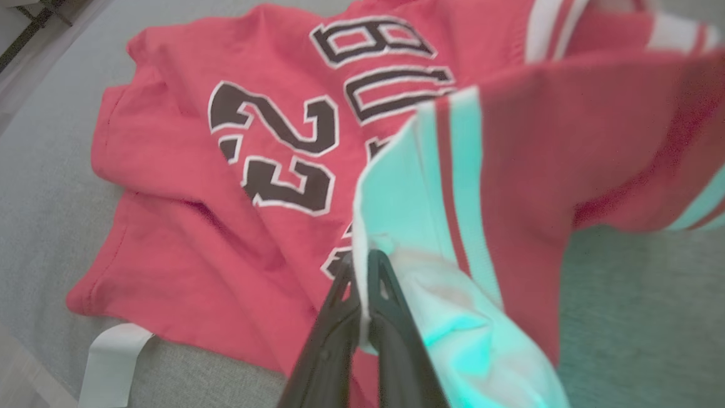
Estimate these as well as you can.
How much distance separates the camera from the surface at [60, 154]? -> 0.28 meters
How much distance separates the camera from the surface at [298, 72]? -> 0.21 meters
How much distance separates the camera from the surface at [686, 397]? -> 0.10 meters
